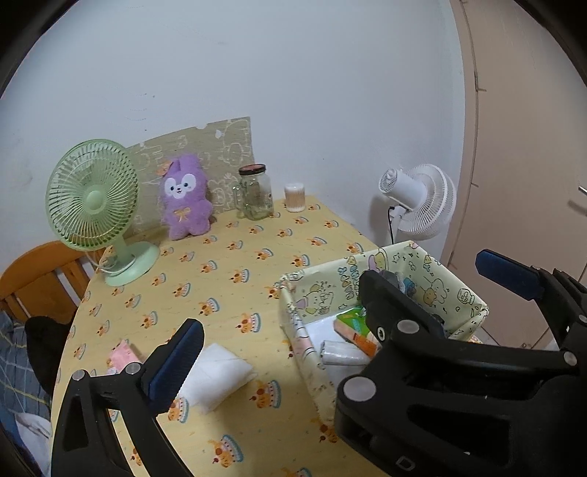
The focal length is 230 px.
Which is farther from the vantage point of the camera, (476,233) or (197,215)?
(476,233)

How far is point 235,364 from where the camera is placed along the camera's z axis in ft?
0.770

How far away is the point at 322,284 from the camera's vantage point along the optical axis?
0.263 metres

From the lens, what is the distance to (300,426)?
191 millimetres

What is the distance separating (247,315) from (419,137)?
953 mm

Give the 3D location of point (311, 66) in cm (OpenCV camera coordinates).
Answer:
(4.6, -57.8, 50.7)

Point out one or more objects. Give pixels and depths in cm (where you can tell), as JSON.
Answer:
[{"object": "cotton swab tub", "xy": [294, 198], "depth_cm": 60.5}, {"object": "green desk fan", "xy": [94, 202]}, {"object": "purple plush", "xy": [185, 196], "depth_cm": 50.7}, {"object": "glass jar", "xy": [255, 193]}, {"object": "wooden chair", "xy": [40, 279]}, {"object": "white floor fan", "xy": [422, 202], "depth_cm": 67.0}]

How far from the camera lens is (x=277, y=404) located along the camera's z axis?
21.4 cm

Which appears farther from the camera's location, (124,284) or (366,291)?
(124,284)

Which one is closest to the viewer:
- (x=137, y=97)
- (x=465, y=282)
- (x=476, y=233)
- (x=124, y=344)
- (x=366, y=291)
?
(x=366, y=291)

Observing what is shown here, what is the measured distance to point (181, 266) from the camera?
1.463 feet

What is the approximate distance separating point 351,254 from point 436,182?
48.1 cm

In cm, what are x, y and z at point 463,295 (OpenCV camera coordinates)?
(19.2, 4.5, 20.4)

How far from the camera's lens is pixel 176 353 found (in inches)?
3.13

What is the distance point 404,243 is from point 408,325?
0.827 ft

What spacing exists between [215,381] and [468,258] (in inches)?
52.45

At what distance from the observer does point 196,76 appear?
0.422 metres

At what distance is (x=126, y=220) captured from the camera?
0.366 metres
